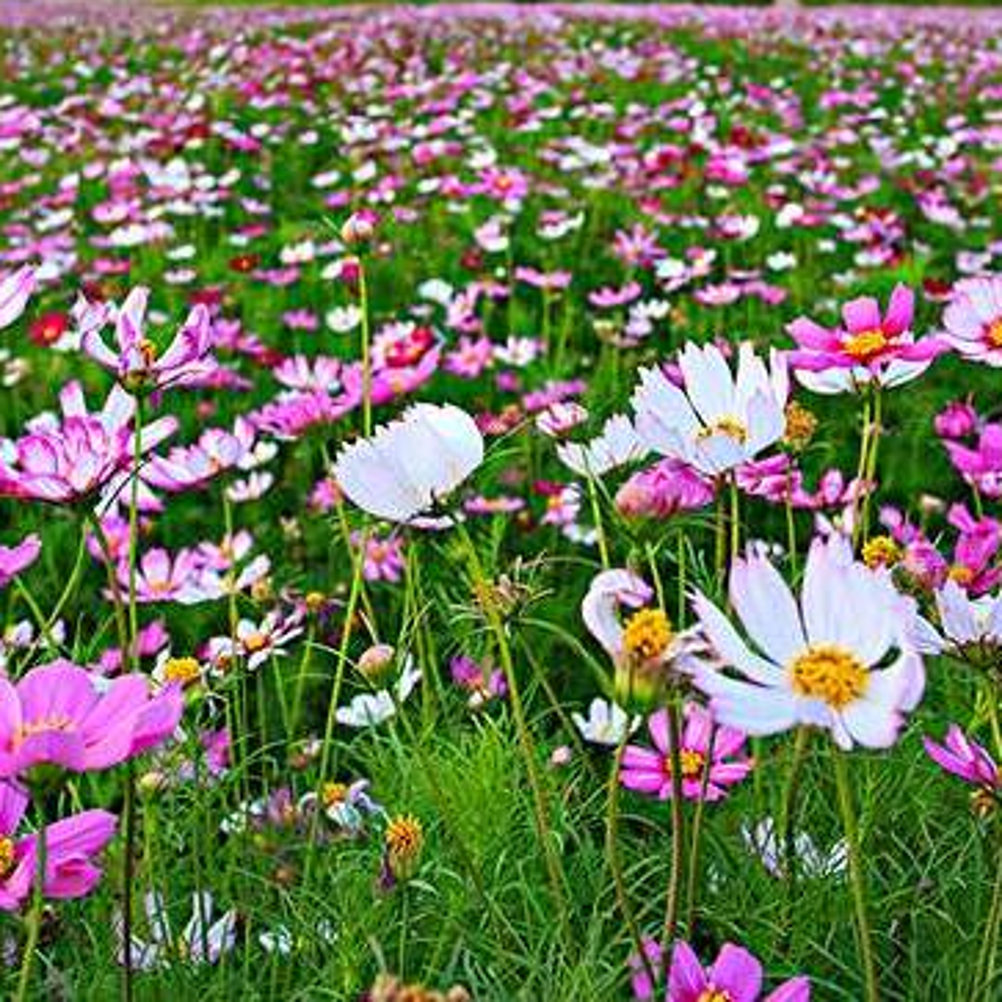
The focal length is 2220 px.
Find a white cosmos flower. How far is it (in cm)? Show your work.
Position in the image: (812, 650)
Opposite edges: (705, 636), (923, 666)
Size in the image = √((923 − 705)² + (666 − 636)²) = 220 px
Actual size ≈ 6.5 cm
Distance from the camera = focal length × actual size ÷ size in the image = 2220 × 6.5 ÷ 220 = 65.6 cm
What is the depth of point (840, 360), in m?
0.903
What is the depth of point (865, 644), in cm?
65.7
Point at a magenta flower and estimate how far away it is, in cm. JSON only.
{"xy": [37, 721], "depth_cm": 66.9}
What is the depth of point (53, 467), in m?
0.800
